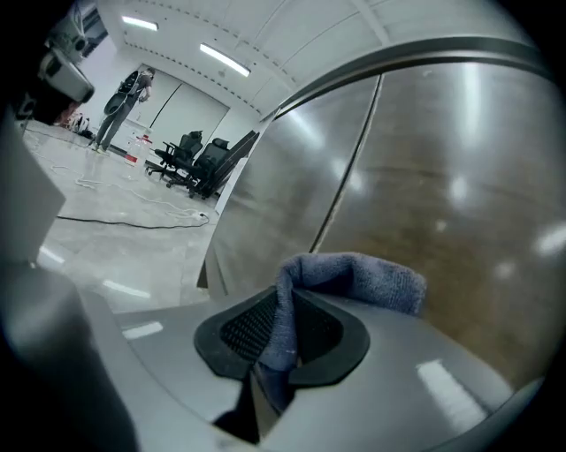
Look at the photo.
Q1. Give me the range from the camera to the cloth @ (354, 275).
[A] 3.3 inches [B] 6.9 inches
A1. A

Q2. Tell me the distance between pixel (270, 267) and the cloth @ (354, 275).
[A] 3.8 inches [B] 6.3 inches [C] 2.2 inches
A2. A

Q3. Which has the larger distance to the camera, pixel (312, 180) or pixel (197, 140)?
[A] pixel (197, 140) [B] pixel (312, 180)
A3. A

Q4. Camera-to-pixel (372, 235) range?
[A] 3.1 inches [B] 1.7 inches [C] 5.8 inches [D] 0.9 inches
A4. A

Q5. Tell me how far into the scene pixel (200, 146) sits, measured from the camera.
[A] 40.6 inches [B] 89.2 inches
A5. B

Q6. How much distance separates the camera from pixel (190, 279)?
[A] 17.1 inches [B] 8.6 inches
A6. A

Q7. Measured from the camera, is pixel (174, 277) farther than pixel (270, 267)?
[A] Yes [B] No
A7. A

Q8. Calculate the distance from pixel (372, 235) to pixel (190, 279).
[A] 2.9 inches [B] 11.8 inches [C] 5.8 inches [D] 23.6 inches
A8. D

